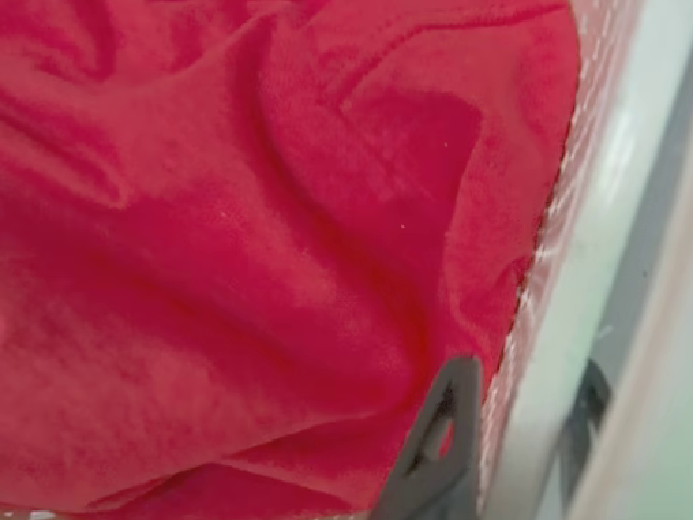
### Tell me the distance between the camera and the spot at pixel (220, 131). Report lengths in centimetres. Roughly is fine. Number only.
18

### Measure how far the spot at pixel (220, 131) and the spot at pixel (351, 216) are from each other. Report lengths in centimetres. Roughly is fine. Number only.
4

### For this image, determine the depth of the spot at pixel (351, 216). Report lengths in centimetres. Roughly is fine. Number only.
19

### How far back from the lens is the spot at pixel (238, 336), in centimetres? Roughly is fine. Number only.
19

